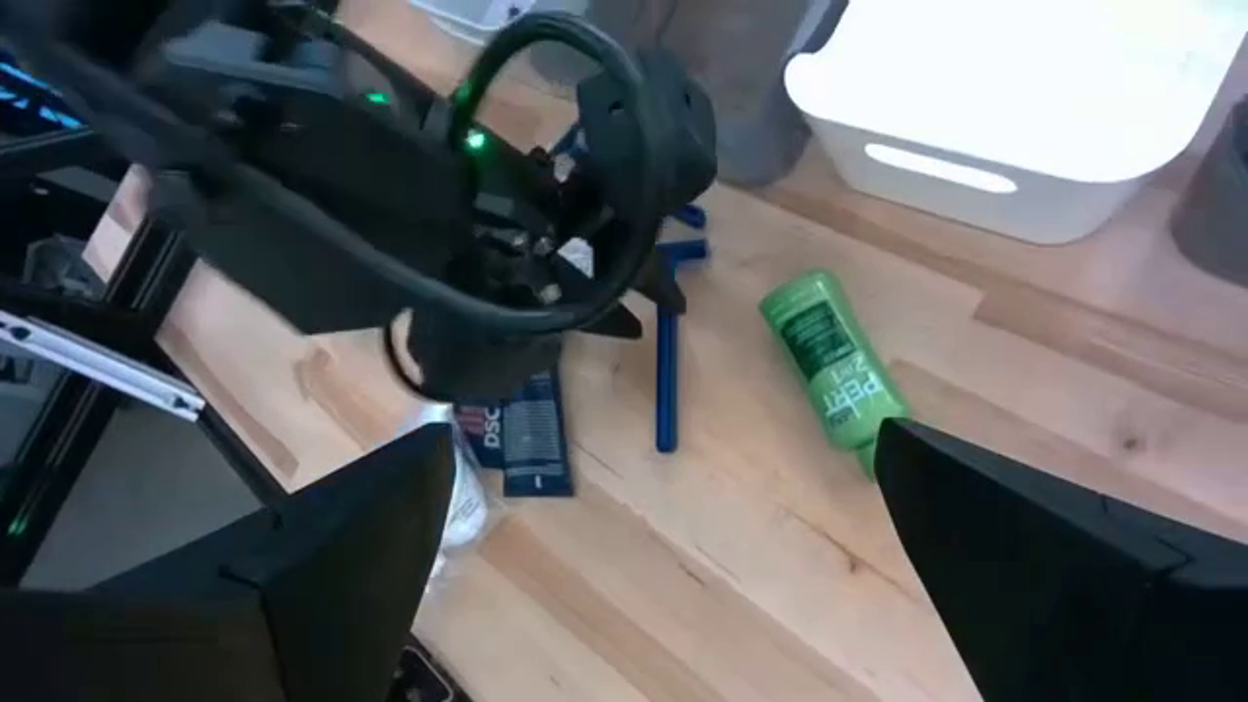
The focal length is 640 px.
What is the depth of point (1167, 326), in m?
0.255
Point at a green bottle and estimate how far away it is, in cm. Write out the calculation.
Pixel: (855, 398)
Opposite edges: (807, 393), (875, 355)
Span in the image = √((875 - 807)² + (393 - 355)²) = 78 px
Real span ≈ 3.4 cm
Distance from the camera = focal length × real span / span in the image = 640 × 3.4 / 78 = 27.9 cm
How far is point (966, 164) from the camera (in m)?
0.238
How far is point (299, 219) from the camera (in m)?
0.156
